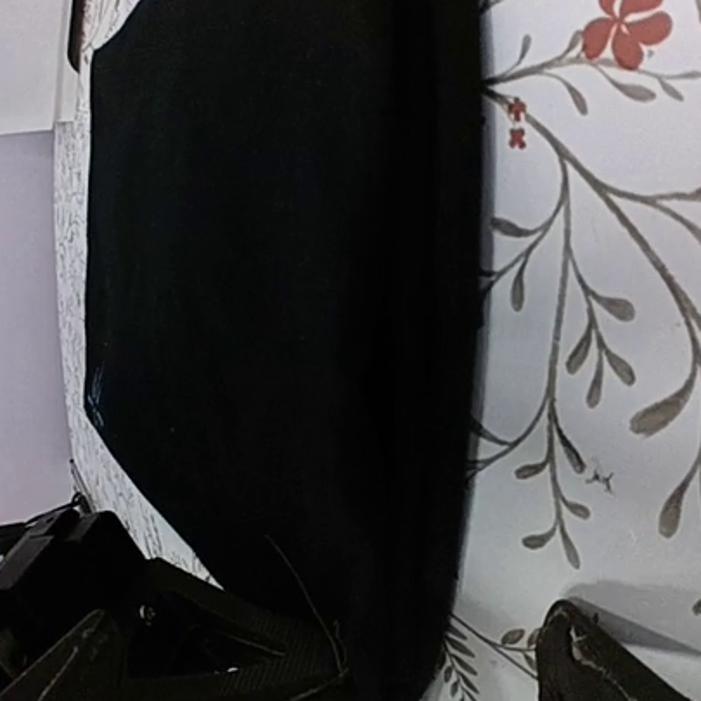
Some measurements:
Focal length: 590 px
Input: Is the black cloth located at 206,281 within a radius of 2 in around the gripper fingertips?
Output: no
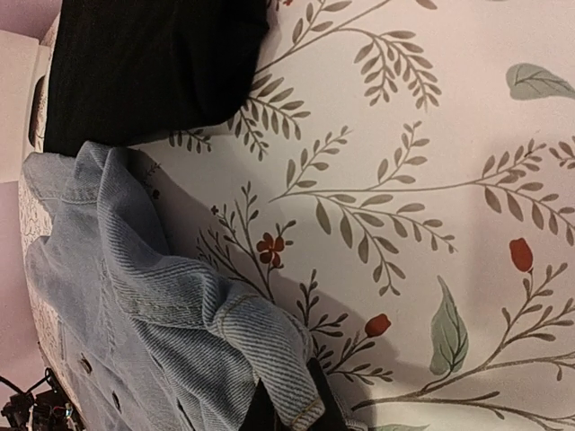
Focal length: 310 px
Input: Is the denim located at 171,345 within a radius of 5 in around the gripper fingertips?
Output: yes
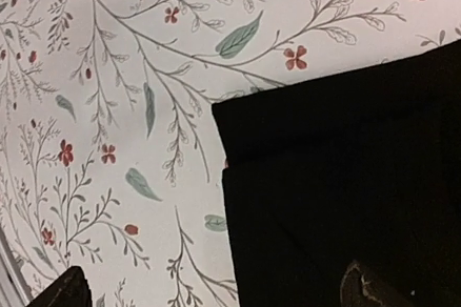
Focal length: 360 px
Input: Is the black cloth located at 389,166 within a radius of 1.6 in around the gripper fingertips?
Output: no
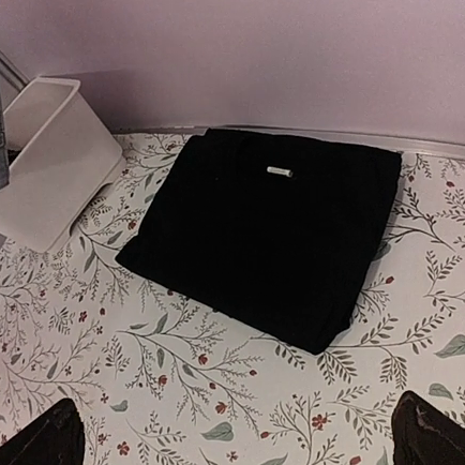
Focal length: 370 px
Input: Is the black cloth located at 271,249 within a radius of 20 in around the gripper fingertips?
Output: yes
